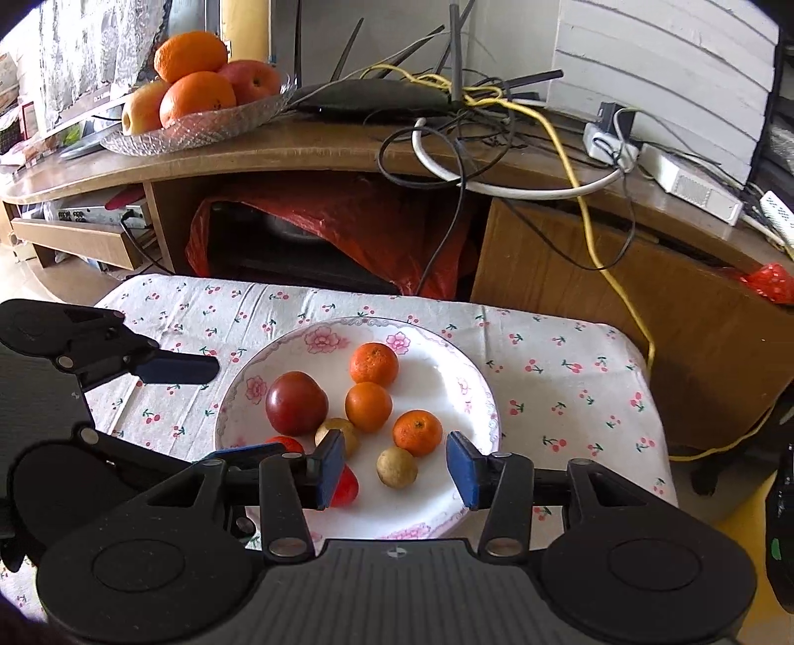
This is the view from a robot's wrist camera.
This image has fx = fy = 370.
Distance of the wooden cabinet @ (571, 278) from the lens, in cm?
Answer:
Approximately 29.9 centimetres.
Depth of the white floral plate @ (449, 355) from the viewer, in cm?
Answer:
Its depth is about 25.5 centimetres.
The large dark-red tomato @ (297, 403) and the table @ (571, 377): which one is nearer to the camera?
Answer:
The large dark-red tomato.
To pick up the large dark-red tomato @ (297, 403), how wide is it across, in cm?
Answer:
Just about 4.0 centimetres.
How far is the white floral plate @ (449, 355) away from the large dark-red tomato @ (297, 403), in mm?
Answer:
It comes to 108 millimetres.
